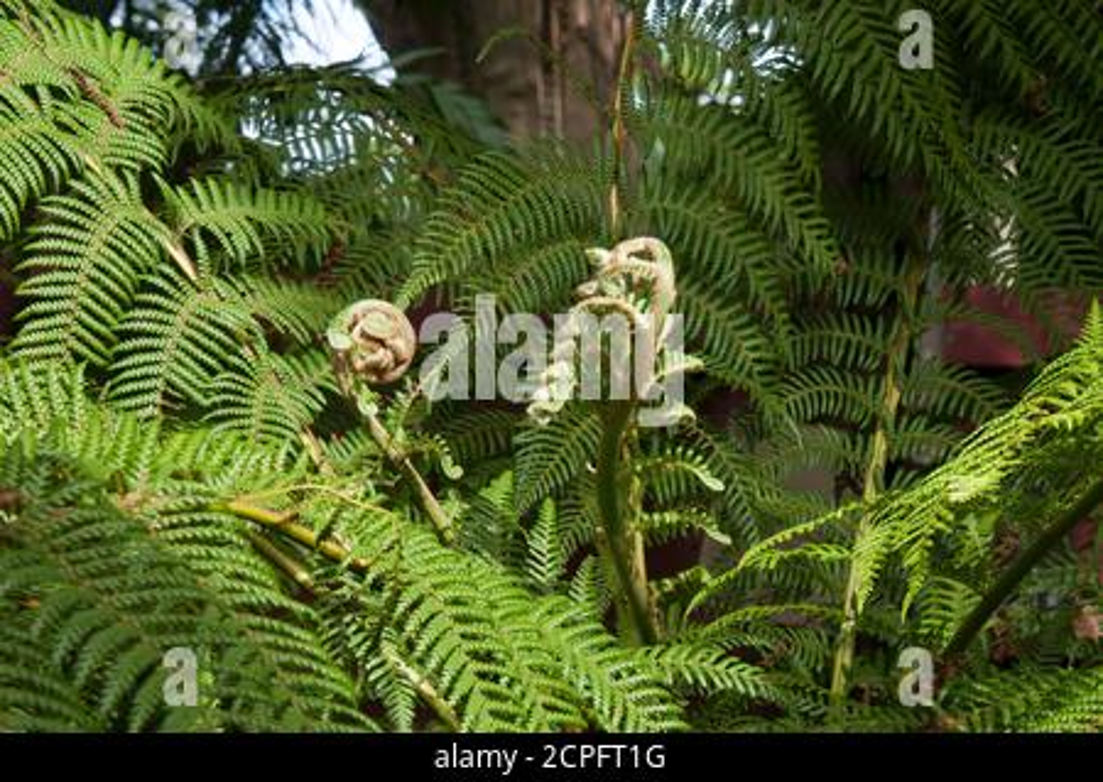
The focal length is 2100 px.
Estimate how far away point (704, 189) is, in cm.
194.2
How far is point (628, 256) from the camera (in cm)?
134.9
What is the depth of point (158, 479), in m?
1.41
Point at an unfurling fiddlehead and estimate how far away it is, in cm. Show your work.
Position in the image: (645, 366)
Opposite edges: (621, 243), (640, 641)
Size in the image = √((640 - 621)² + (641 - 243)²) = 398 px
Physical size ≈ 25.1 cm
Distance = focal length × physical size / size in the image = 2100 × 25.1 / 398 = 132.4 cm
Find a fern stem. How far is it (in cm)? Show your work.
Position in the image: (873, 481)
Opposite edges: (834, 717), (917, 261)
Size in the image = √((917 - 834)² + (717 - 261)²) = 463 px
Physical size ≈ 42.4 cm
Distance = focal length × physical size / size in the image = 2100 × 42.4 / 463 = 192.3 cm
